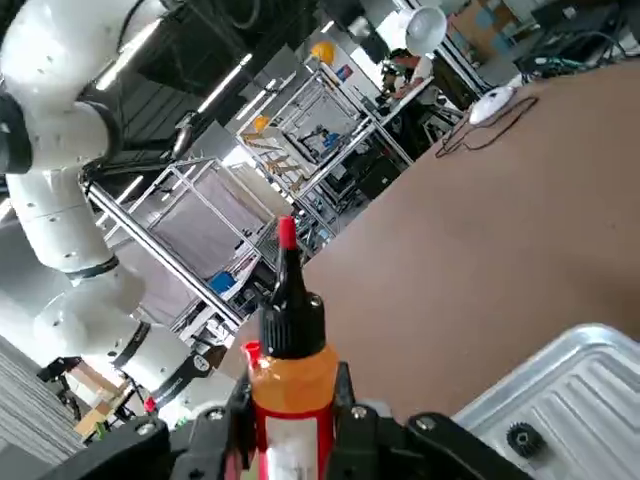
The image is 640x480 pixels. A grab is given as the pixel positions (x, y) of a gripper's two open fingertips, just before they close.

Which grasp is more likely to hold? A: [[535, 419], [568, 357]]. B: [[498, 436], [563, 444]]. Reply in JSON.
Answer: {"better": "B", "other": "misses"}

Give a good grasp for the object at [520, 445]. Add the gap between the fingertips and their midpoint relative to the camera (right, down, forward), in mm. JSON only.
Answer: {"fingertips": [[506, 464], [549, 422]], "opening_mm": 44, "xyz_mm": [149, 146, 278]}

